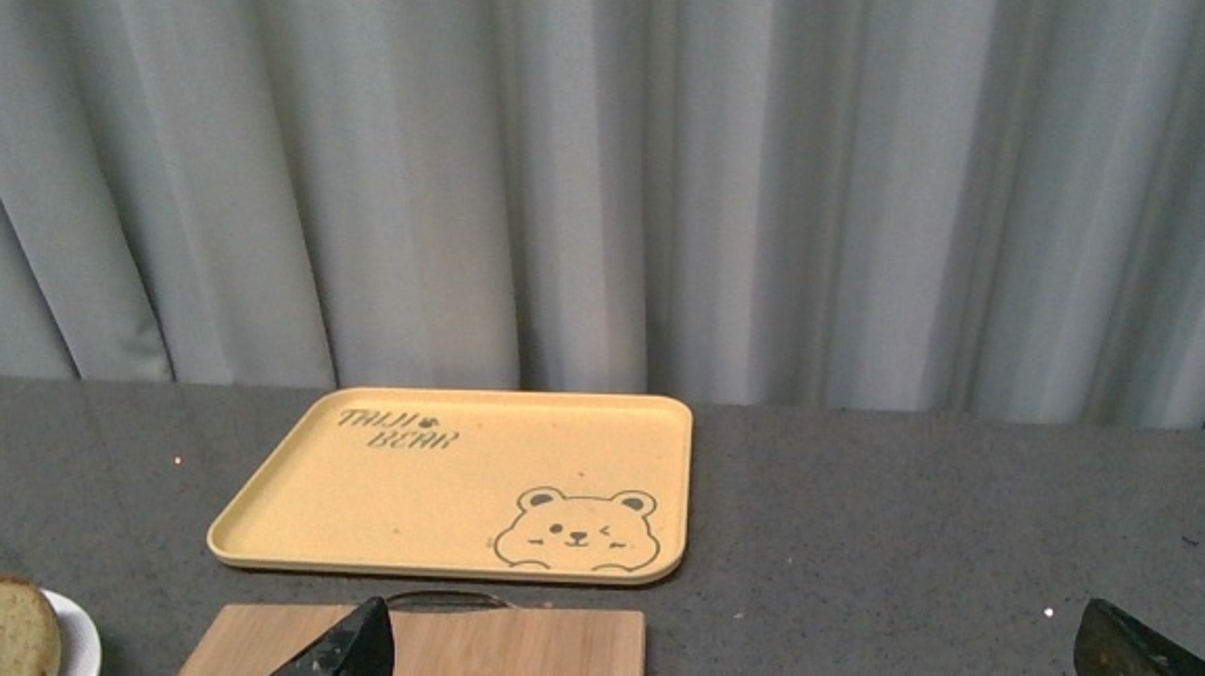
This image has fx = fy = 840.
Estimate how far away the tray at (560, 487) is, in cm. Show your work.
Actual span ≈ 31.6 cm
Opposite edges: (251, 478), (687, 492)
Span in pixels = √((687 − 251)² + (492 − 478)²) = 436 px
Distance = focal length × actual span / span in pixels = 840 × 31.6 / 436 = 60.9 cm
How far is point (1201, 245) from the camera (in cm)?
63.8
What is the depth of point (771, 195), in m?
0.639
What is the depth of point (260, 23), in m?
0.595
